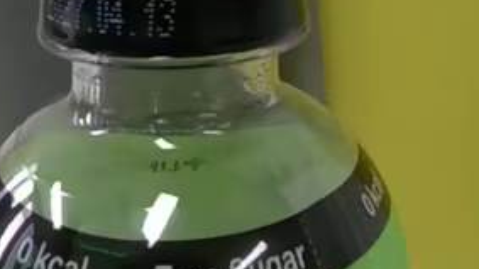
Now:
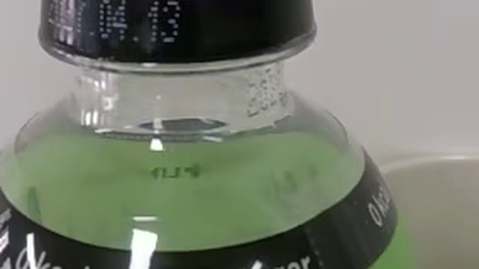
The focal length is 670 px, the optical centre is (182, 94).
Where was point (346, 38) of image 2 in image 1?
out of view
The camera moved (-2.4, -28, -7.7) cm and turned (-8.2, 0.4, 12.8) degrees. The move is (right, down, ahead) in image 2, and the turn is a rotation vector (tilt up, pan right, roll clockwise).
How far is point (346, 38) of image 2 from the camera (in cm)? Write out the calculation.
Match in image 1: out of view, so can't triangulate
Estimated depth: about 35.6 cm
